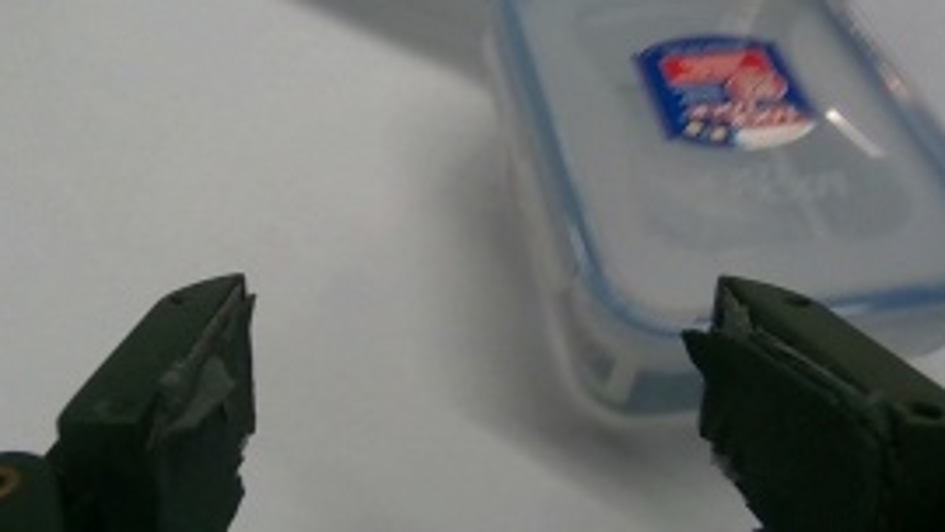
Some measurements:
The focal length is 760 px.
How wide is the red-and-blue label at (729,96) from the gripper's point of view? Give it in cm. 3.6
how far apart the red-and-blue label at (729,96) and the container at (733,148)
Give it in cm. 1.7
